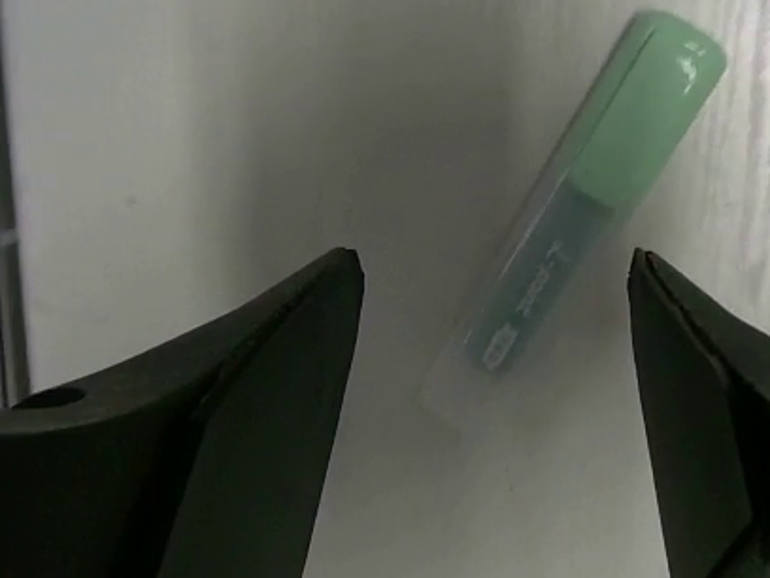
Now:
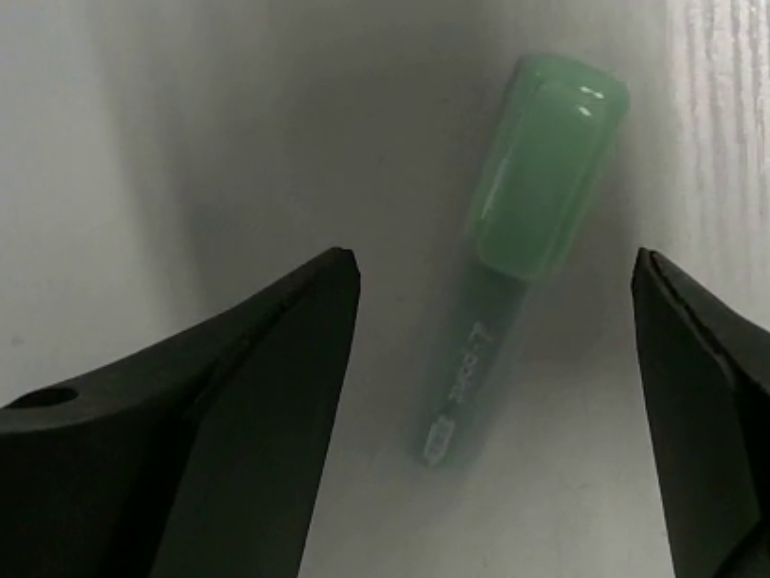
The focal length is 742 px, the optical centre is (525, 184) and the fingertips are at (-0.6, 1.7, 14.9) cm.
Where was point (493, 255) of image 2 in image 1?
[586, 178]
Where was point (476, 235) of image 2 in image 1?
[574, 158]
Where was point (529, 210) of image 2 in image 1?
[627, 140]
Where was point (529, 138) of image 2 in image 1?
[636, 80]
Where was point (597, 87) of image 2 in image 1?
[700, 46]
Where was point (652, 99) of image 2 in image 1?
[744, 70]
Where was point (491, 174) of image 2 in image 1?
[596, 110]
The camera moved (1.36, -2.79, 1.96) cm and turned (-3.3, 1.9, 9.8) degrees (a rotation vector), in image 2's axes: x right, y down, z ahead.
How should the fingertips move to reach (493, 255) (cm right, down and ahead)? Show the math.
Same point in image 1: (586, 178)
Lens distortion: small
With the camera's turn undone = (586, 178) rotated by (3.3, -1.9, -9.8) degrees = (556, 127)
Disparity in y = 127 - 255 = -128 px
Pixels from centre = 127 - 184 = -57 px
Depth = (focal length × move down - pixels from centre × move ahead) / disparity = (742 × (-2.79) - (-57) × 1.96) / (-128) = (-2070.18 - (-111.72)) / (-128) = -1958.46 / (-128) = 15.3 cm
Right of the camera = (x - centre x) × depth / focal length = (493 - 525) × 15.3 / 742 = -0.7 cm
Down from the camera = (y - centre y) × depth / focal length = (255 - 184) × 15.3 / 742 = 1.5 cm
Offset = (right, down, depth) - fingertips = (-0.7, 1.5, 15.3) - (-0.6, 1.7, 14.9) = (-0.1, -0.2, 0.4) cm
Between the fingers? yes
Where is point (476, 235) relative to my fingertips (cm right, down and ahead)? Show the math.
Same point in image 1: (574, 158)
Lens distortion: small
With the camera's turn undone = (574, 158) rotated by (3.3, -1.9, -9.8) degrees = (541, 109)
Disparity in y = 109 - 235 = -126 px
Pixels from centre = 109 - 184 = -75 px
Depth = (focal length × move down - pixels from centre × move ahead) / disparity = (742 × (-2.79) - (-75) × 1.96) / (-126) = (-2070.18 - (-147)) / (-126) = -1923.18 / (-126) = 15.3 cm
Right of the camera = (x - centre x) × depth / focal length = (476 - 525) × 15.3 / 742 = -1.0 cm
Down from the camera = (y - centre y) × depth / focal length = (235 - 184) × 15.3 / 742 = 1.1 cm
Offset = (right, down, depth) - fingertips = (-1.0, 1.1, 15.3) - (-0.6, 1.7, 14.9) = (-0.4, -0.6, 0.4) cm
Between the fingers? maybe
